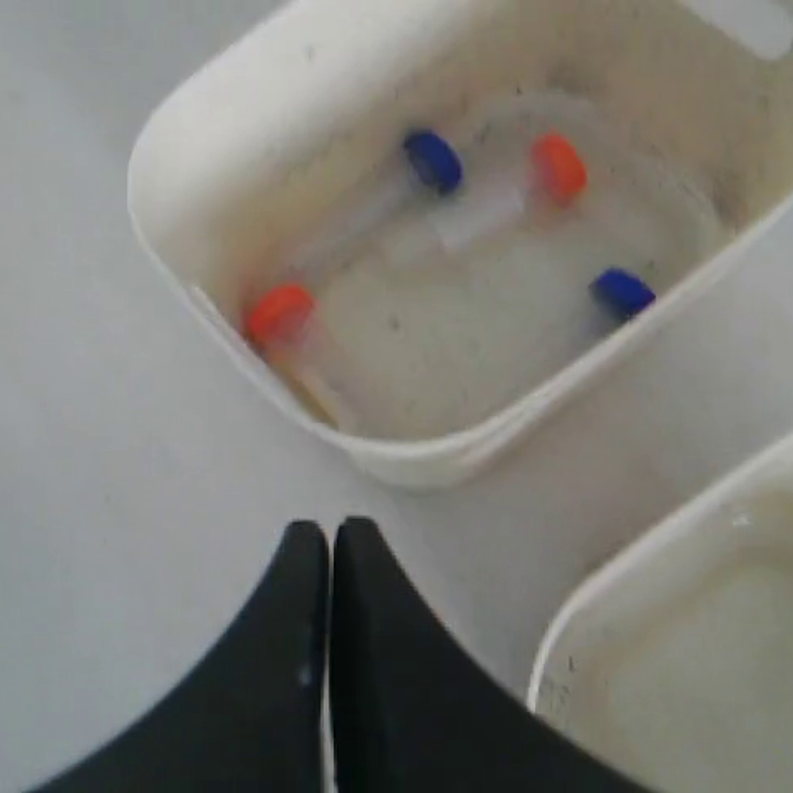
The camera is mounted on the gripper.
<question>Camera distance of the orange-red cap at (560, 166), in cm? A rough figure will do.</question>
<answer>Its depth is about 43 cm.</answer>
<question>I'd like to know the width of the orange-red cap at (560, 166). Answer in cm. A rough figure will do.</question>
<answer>2 cm wide.</answer>
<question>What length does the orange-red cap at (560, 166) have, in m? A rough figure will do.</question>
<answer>Estimated 0.04 m.</answer>
